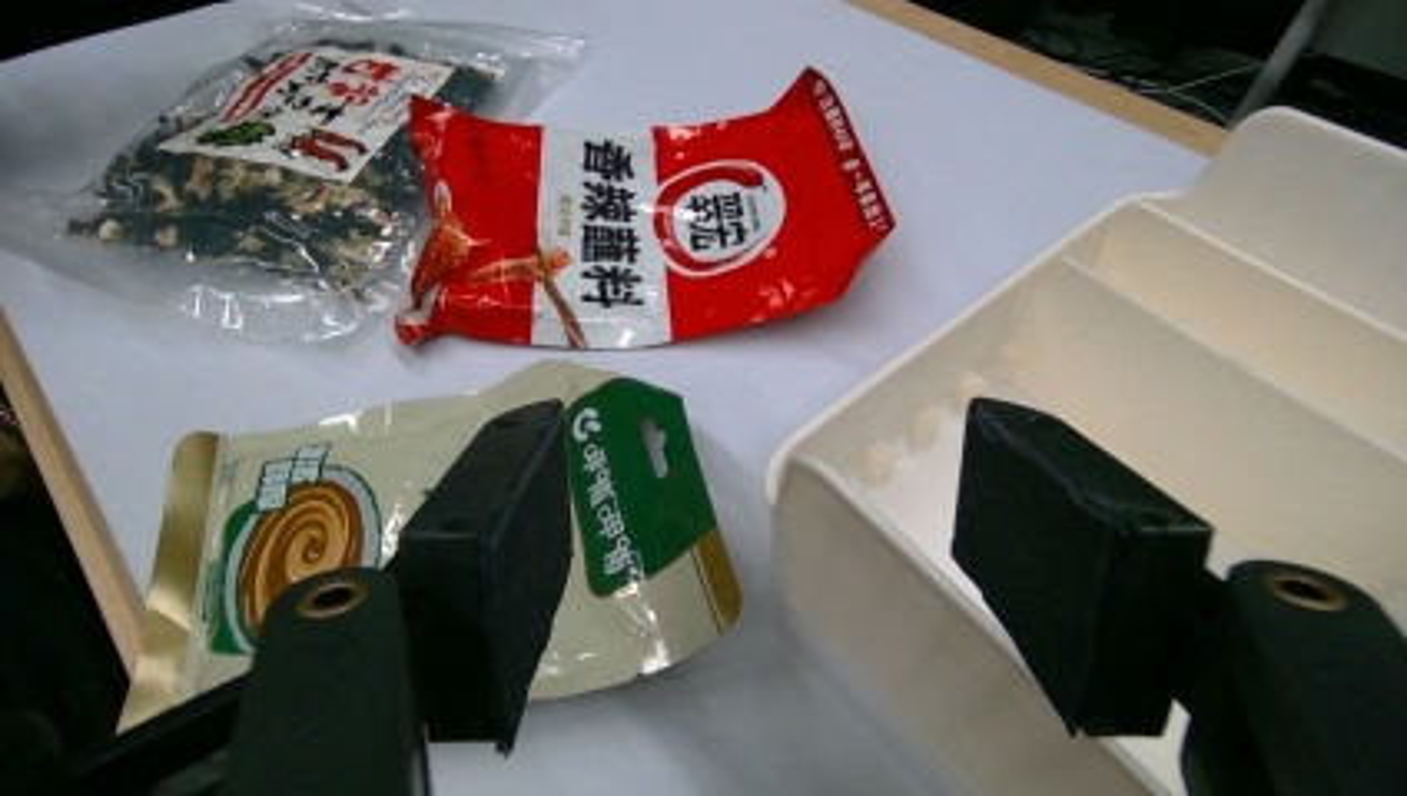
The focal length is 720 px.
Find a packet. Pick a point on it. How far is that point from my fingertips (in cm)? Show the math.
Where the fingertips would meet: at (759, 440), depth: about 11.2 cm
Packet: at (662, 237), depth: about 34.2 cm
Forward = object depth - fingertip depth = 34.2 - 11.2 = 23.0 cm
Right of the fingertips: about -2.8 cm
Down from the fingertips: about -8.3 cm
Straight-line distance = sqrt(forward^2 + right^2 + down^2) = sqrt(23.0^2 + (-2.8)^2 + (-8.3)^2) = 24.6 cm
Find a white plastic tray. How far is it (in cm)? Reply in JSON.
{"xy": [1189, 389], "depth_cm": 22.6}
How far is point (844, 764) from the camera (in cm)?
20.3
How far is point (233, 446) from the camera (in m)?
0.260
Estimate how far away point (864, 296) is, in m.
0.321
